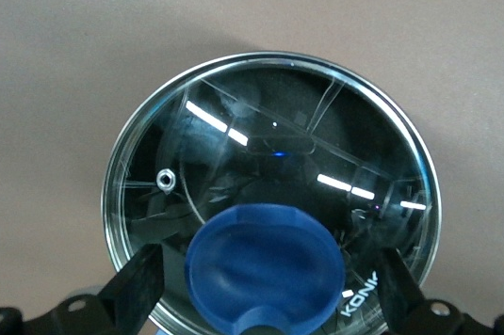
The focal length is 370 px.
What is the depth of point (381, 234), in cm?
21.8
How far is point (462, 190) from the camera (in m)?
0.27
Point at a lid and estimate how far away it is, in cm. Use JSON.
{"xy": [285, 130], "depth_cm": 23.5}
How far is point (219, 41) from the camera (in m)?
0.25
